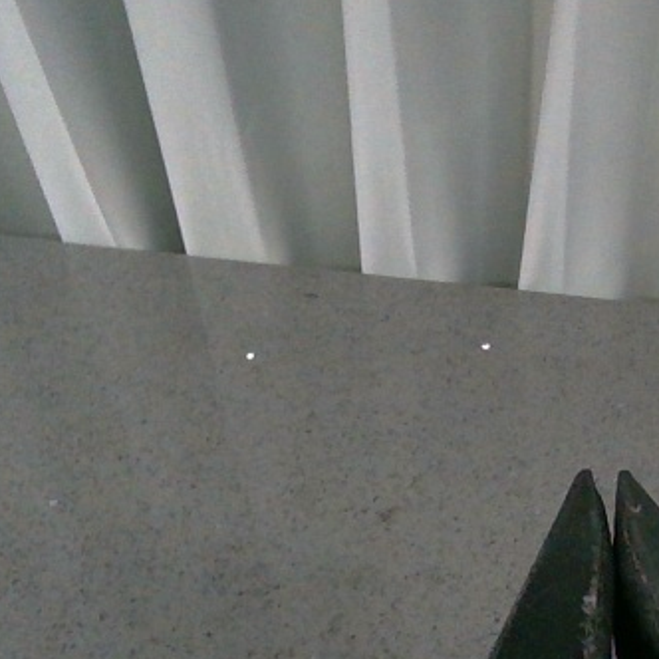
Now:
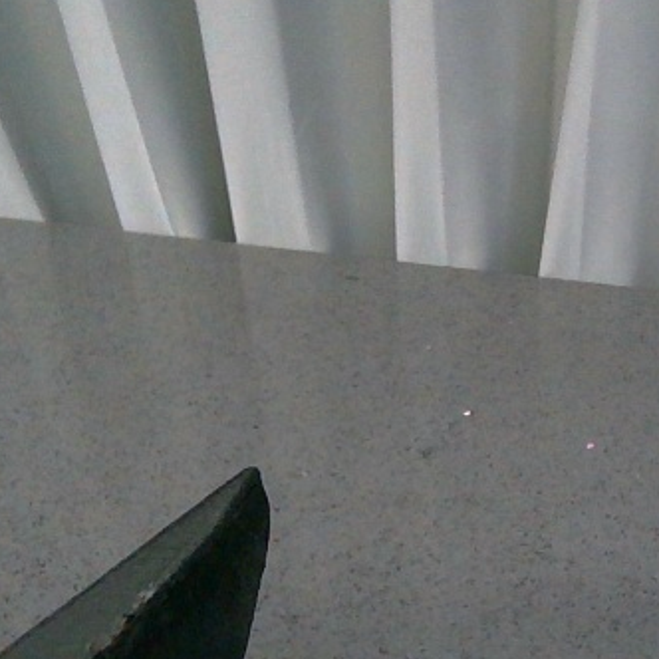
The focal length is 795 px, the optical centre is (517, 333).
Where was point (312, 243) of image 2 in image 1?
[268, 254]
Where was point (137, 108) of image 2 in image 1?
[64, 109]
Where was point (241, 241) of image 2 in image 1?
[190, 252]
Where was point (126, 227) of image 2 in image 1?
[63, 237]
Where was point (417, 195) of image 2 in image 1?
[381, 203]
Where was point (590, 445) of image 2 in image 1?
hidden
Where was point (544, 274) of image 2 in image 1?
[524, 287]
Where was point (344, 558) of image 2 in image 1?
[285, 658]
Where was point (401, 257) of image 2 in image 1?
[367, 269]
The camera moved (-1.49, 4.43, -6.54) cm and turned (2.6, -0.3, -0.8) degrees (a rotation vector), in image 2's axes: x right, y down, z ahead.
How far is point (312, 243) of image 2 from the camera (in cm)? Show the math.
Same point in image 1: (268, 254)
Lens distortion: small
Corrected for the turn = (268, 254) rotated by (-2.6, 0.3, 0.8) degrees = (274, 287)
Parallax in y = 287 - 243 = 44 px
Pixels from centre = 287 - 333 = -46 px
Depth = (focal length · move down - pixels from centre · move ahead) / parallax = (795 · 4.43 - (-46) · (-6.54)) / 44 = (3521.85 - 300.84) / 44 = 3221.01 / 44 = 73.2 cm
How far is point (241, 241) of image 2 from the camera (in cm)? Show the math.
Same point in image 1: (190, 252)
Lens distortion: small
Corrected for the turn = (190, 252) rotated by (-2.6, 0.3, 0.8) degrees = (197, 284)
Parallax in x = 197 - 241 = -44 px
Pixels from centre = 197 - 517 = -320 px
Depth = (focal length · move right - pixels from centre · move ahead) / parallax = (795 · (-1.49) - (-320) · (-6.54)) / (-44) = (-1184.55 - 2092.8) / (-44) = -3277.35 / (-44) = 74.5 cm
